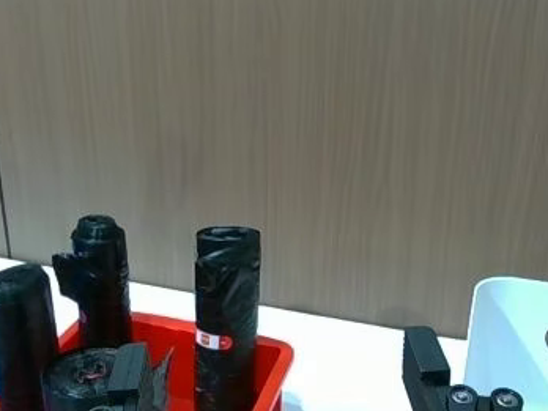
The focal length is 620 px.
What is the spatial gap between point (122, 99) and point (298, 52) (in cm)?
19.3

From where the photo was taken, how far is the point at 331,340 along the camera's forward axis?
23.92 inches

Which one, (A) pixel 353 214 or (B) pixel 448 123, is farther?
(A) pixel 353 214

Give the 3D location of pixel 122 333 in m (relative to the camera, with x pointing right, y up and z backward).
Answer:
(-0.114, -0.095, -0.472)

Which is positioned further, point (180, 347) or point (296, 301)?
point (296, 301)

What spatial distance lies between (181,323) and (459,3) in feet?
1.125

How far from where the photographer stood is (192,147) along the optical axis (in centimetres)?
62.0

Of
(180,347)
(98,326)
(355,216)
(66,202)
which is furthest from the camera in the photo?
(66,202)

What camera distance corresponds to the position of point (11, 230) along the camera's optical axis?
727 millimetres

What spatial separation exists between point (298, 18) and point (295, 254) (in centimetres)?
23.3

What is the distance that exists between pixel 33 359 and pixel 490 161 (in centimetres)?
39.3

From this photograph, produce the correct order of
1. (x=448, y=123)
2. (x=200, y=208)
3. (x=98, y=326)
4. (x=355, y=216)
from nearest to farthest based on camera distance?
(x=98, y=326)
(x=448, y=123)
(x=355, y=216)
(x=200, y=208)

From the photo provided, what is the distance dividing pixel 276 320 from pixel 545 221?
27.4 cm

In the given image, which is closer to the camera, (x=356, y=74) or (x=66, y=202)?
(x=356, y=74)

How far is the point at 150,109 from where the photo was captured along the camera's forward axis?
0.618m

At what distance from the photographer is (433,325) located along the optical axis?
0.615 meters

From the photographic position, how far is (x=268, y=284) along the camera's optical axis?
0.654 meters

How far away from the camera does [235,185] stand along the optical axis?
0.622m

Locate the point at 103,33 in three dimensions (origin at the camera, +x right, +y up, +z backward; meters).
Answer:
(-0.170, 0.171, -0.603)

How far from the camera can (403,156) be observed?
0.561m

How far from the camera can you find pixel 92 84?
2.057 ft

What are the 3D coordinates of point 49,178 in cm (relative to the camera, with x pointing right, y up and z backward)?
(-25.0, 3.0, -68.5)

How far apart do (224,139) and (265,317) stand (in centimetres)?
18.7
